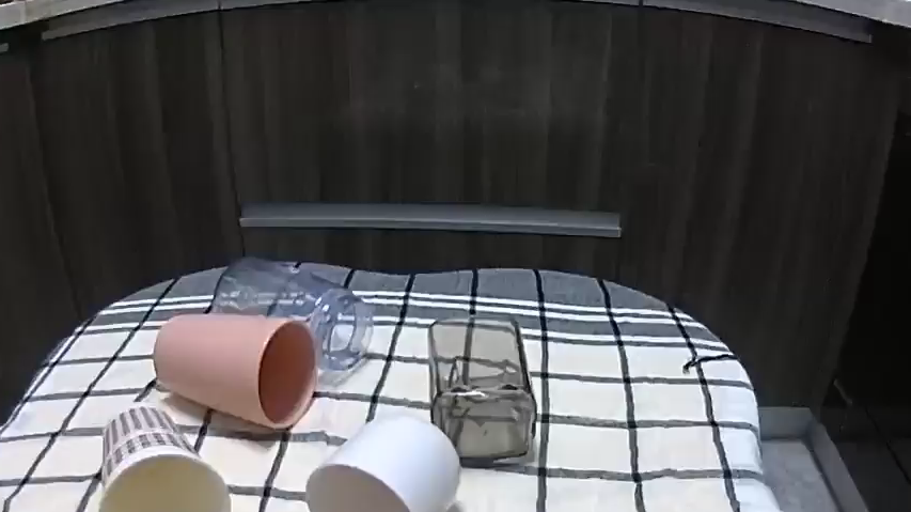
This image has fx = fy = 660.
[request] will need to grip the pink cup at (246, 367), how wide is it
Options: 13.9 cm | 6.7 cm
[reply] 6.7 cm
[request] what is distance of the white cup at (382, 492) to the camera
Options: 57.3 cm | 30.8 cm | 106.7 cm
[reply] 30.8 cm
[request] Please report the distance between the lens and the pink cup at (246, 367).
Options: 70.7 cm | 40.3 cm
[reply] 40.3 cm
